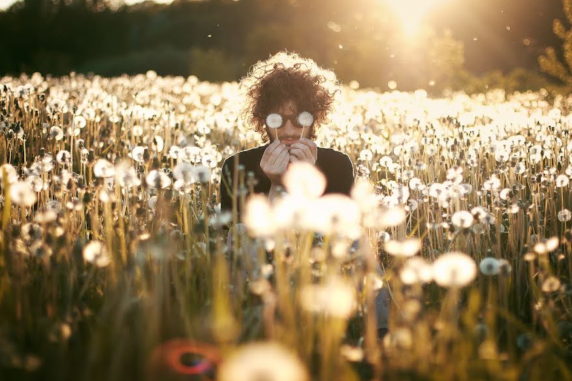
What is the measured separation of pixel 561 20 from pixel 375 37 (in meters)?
11.0

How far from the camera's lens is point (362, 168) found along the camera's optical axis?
3877mm

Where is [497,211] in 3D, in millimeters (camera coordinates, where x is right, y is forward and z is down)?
(1190, 3144, 120)

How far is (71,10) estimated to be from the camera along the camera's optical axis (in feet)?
180

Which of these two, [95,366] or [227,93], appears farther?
[227,93]

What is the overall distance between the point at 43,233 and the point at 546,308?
194 centimetres

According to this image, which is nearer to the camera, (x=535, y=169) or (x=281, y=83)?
(x=281, y=83)

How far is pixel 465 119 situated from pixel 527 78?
2166 cm

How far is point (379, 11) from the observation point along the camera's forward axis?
36850 mm

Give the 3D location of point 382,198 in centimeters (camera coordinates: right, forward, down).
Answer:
(57, 330, 5)

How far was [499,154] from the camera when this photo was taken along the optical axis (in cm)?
407

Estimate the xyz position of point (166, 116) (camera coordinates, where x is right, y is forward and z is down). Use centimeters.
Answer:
(-150, 699, -93)

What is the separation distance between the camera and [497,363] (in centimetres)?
166

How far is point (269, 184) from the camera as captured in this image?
3856mm

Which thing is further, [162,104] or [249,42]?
[249,42]

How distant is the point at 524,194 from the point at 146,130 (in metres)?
3.96

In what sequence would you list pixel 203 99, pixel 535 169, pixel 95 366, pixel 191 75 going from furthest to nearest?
1. pixel 191 75
2. pixel 203 99
3. pixel 535 169
4. pixel 95 366

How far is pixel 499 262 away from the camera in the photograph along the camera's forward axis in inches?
84.6

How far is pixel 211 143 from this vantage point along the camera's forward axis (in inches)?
241

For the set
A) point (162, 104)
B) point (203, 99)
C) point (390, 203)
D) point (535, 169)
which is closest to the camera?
point (390, 203)

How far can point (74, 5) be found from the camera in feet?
185

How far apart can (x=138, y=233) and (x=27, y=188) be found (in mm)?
644

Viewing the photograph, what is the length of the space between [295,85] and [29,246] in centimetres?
215
